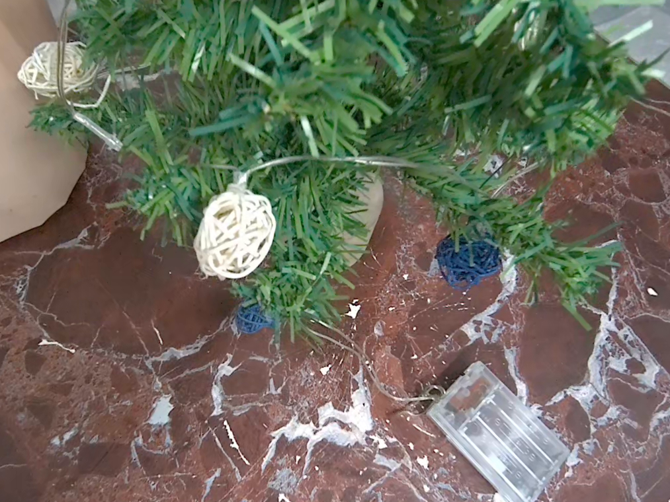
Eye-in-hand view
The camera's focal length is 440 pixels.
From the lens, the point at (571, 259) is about 199 mm away.
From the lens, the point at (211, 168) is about 158 mm away.
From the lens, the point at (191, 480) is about 272 mm away.
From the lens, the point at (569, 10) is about 131 mm away.
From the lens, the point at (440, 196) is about 224 mm away.
